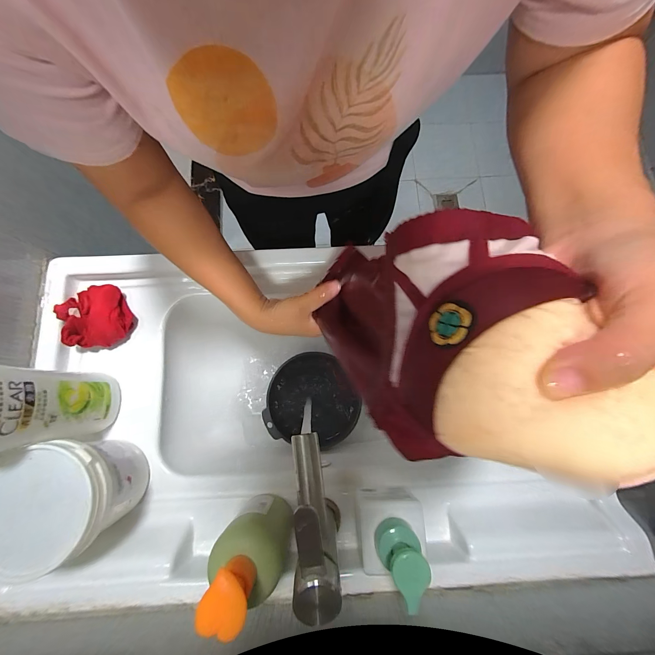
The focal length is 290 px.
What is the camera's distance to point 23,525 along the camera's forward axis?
294 millimetres

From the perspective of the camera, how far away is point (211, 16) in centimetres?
15.1

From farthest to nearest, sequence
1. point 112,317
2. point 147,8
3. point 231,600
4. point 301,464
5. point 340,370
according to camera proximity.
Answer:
point 340,370
point 112,317
point 301,464
point 231,600
point 147,8

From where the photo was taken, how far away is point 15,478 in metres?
0.31

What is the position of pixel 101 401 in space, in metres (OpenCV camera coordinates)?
(-0.304, 0.099, 0.396)

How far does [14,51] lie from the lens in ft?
0.50

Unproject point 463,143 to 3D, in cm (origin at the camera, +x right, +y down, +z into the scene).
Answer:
(64.9, -87.5, 140.1)

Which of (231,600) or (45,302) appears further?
(45,302)

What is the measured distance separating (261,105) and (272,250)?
0.919 feet

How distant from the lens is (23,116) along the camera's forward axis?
0.20 m

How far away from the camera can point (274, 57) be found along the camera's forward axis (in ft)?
0.56

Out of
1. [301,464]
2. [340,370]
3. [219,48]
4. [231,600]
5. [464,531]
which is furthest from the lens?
[340,370]

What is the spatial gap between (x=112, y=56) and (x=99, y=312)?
34.9 cm

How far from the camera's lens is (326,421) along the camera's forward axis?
522 millimetres

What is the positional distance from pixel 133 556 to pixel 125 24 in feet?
1.64

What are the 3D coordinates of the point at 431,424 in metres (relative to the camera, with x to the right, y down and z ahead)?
(0.056, 0.052, 0.159)

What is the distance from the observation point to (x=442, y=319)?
0.491ft

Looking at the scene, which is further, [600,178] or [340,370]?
[340,370]

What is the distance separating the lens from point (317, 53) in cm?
17.0

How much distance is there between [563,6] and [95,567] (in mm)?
663

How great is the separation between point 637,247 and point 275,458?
0.55m

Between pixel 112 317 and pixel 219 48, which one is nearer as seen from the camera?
pixel 219 48

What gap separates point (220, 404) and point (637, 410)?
0.54m
